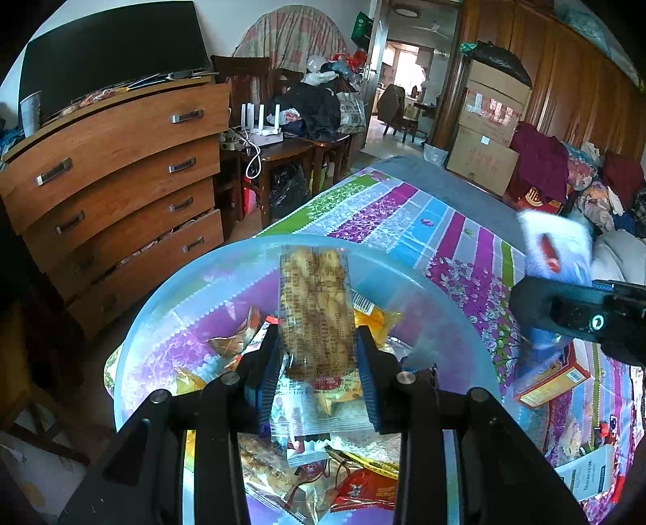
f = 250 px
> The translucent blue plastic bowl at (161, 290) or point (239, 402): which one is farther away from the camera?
The translucent blue plastic bowl at (161, 290)
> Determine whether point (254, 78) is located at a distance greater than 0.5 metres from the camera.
Yes
